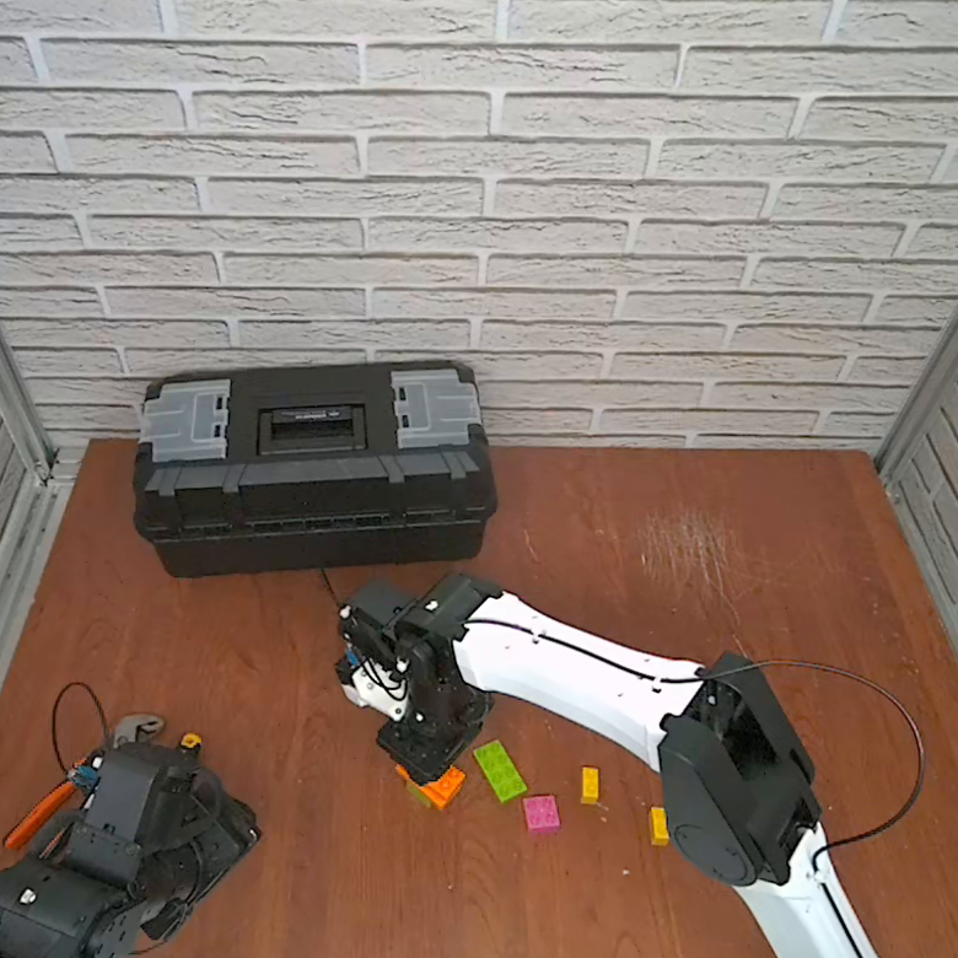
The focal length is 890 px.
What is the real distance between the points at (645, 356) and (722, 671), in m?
0.67
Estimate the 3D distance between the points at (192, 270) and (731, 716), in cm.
79.1
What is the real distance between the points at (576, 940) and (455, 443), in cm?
52.4
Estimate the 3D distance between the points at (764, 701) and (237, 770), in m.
0.57
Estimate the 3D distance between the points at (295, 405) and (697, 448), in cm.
58.2
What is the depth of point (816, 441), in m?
1.26
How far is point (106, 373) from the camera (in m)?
1.16
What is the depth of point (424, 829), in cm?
90.1
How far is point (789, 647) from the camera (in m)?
1.05
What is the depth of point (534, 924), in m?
0.84
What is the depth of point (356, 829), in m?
0.90
